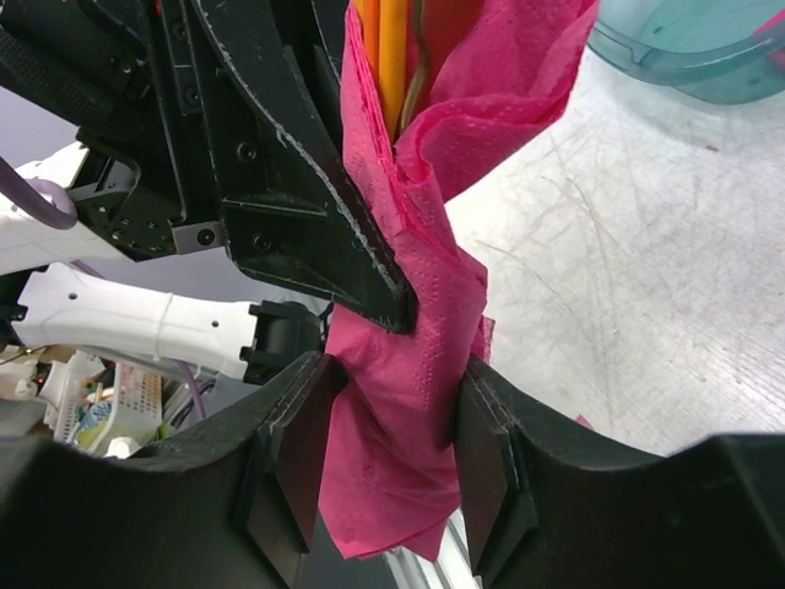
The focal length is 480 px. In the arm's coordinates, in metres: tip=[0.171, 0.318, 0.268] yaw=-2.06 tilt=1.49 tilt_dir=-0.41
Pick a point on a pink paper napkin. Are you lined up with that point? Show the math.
Pink paper napkin: pixel (503, 85)
Going straight down, the gripper lands at: (380, 353)
Offset right in the picture ≈ 0.071 m
Offset up in the picture ≈ 0.024 m
Picture right, in the arm's axes = (cos(yaw), sin(yaw)) = (cos(-2.06), sin(-2.06)) = (-0.470, -0.883)
Picture up, in the arm's axes = (-sin(yaw), cos(yaw)) = (0.883, -0.470)
Move = offset right × picture right + offset up × picture up = 0.071 × (-0.470, -0.883) + 0.024 × (0.883, -0.470) = (-0.012, -0.074) m
Goal = tip + move = (0.171, 0.318) + (-0.012, -0.074) = (0.159, 0.244) m
Length of the move = √((-0.012)² + (-0.074)²) = 0.075 m
Lined up (within 0.02 m)? 0.075 ≥ 0.02, so no
